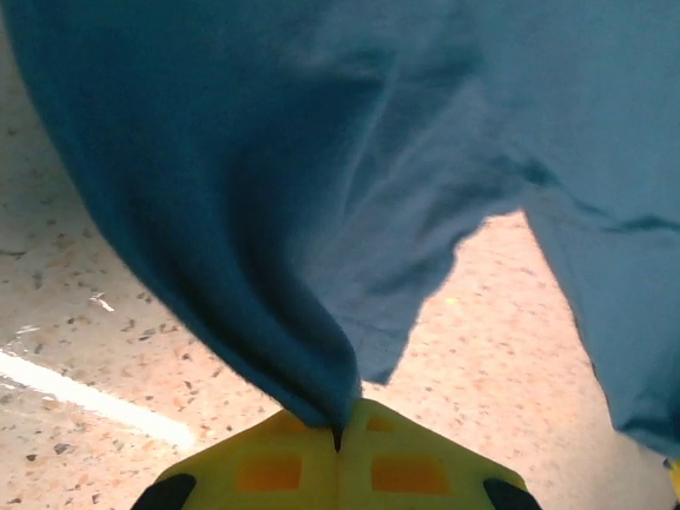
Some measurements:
Please tell me the depth of point <509, 366> as seen from the camera. (in millimeters)
240mm
Seen from the camera, which is farther off, point <13, 392> or point <304, 441>?
point <13, 392>
In this picture, how far from the camera is point <338, 279> (millimeters)?
154mm
How far does the camera sit from point <624, 207> (millimeters)?
245mm
By what amount is point <527, 459> deeper than point <372, 350> (millimeters)?
121mm
How far is point <624, 207> from point <527, 459> (millimeters)?
167mm
